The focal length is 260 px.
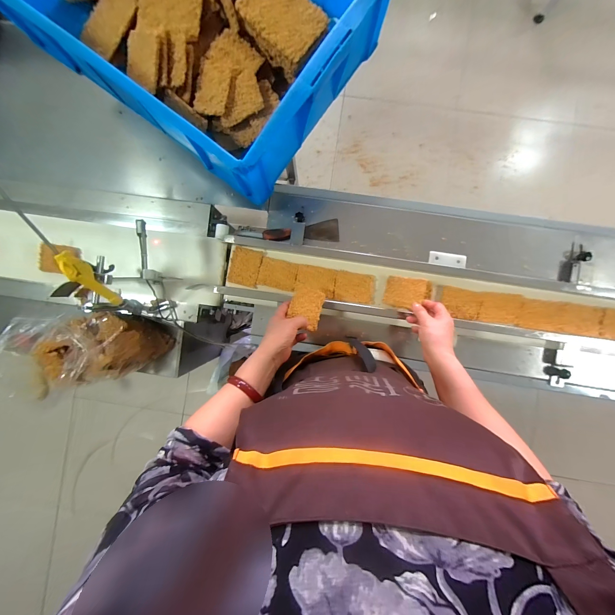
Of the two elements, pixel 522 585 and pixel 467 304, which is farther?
pixel 467 304

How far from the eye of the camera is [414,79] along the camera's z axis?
140.0 cm

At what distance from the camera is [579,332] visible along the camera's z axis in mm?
581

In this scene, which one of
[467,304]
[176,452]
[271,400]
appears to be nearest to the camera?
[271,400]

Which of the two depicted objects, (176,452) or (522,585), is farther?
(176,452)

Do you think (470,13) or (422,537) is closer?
(422,537)

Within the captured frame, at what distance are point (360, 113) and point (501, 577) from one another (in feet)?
5.37

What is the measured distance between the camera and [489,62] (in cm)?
137.2

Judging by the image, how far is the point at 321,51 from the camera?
380 millimetres

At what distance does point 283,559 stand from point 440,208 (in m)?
0.68

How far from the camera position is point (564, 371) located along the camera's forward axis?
23.04 inches

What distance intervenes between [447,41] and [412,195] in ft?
2.69

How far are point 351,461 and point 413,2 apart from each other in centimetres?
191.8

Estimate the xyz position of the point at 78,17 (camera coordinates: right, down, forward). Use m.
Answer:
(-0.484, -0.612, 0.550)

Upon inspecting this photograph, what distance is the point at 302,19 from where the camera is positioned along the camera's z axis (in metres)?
0.43

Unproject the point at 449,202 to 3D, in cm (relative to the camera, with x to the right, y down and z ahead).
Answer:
(71.3, -52.5, 130.3)

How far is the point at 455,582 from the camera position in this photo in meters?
0.14

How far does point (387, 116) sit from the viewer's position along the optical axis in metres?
1.31

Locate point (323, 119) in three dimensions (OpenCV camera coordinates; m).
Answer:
(0.082, -0.977, 1.357)

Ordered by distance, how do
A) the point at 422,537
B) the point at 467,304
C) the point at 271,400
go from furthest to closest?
the point at 467,304 > the point at 271,400 > the point at 422,537

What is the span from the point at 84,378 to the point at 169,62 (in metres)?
0.67

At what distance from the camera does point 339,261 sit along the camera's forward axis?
0.62 metres

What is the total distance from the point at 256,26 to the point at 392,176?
1.05 metres
